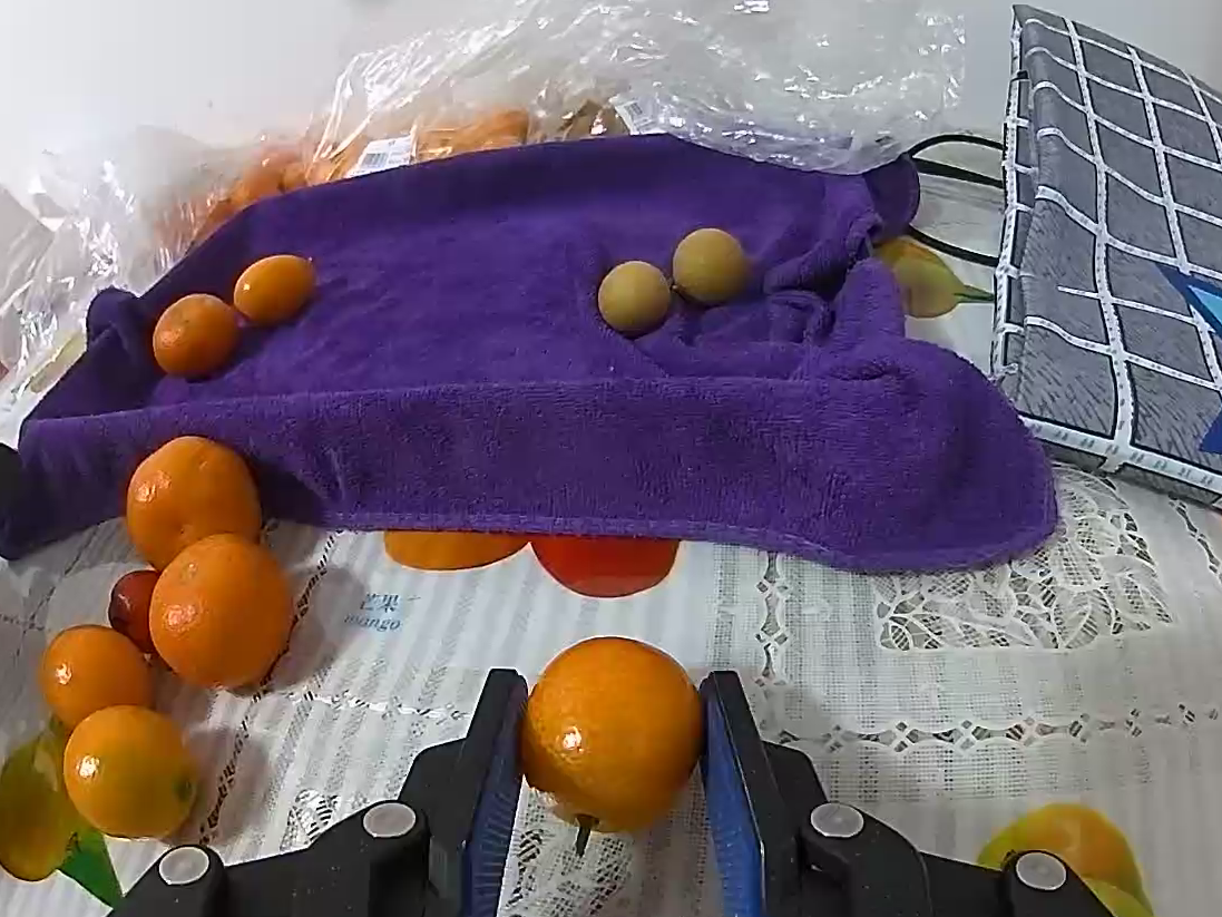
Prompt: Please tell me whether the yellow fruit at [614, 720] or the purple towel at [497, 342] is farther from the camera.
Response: The purple towel

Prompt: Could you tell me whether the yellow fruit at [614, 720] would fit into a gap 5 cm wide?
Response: Yes

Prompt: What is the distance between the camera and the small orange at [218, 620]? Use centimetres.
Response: 14.3 cm

